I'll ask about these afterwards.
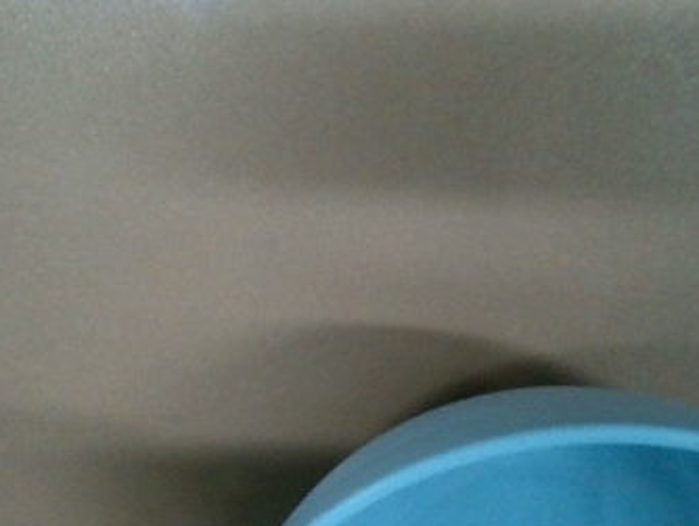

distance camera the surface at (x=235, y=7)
16.1 cm
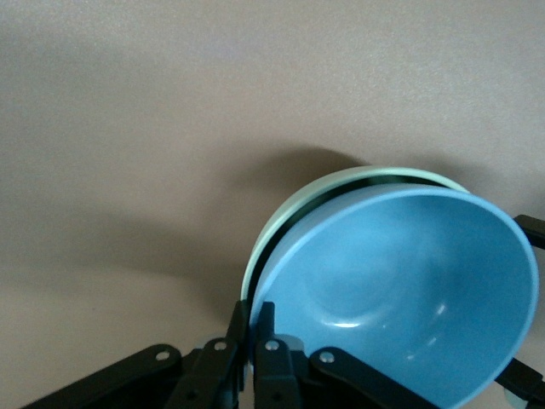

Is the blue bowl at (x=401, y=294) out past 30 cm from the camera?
no
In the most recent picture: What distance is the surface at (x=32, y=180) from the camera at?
18.0 cm
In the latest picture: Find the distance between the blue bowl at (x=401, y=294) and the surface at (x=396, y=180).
6.9 cm
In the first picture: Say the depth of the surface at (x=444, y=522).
18.8 cm
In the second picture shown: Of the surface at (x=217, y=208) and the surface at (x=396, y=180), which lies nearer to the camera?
the surface at (x=396, y=180)
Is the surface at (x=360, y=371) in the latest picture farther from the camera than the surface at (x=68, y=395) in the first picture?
no
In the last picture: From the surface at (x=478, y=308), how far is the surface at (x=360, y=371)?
9.6 cm
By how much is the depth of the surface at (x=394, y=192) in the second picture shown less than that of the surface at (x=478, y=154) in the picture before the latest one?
4.4 cm
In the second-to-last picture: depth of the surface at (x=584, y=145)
16.8 cm
